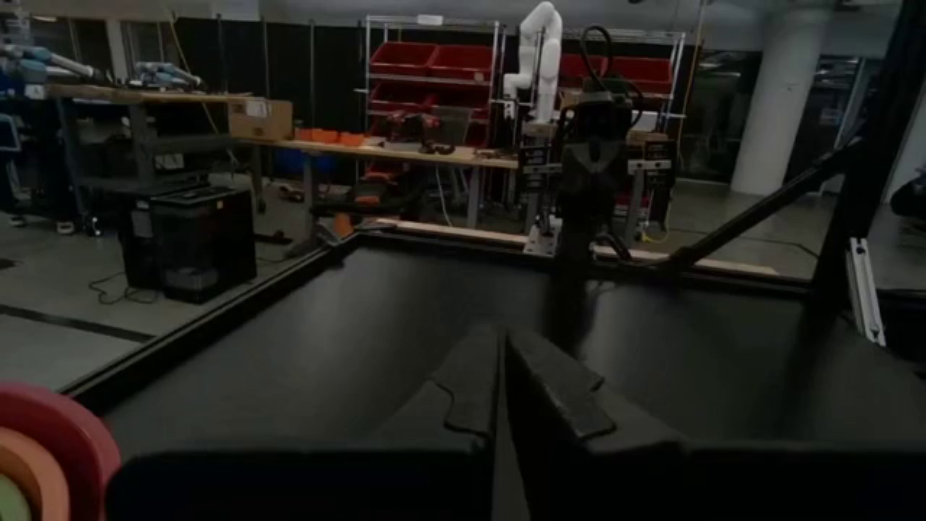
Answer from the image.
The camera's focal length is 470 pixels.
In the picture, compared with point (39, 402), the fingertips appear higher.
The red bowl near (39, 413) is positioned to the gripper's left.
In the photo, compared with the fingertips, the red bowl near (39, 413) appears lower.
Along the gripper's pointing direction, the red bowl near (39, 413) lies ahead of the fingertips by 3 inches.
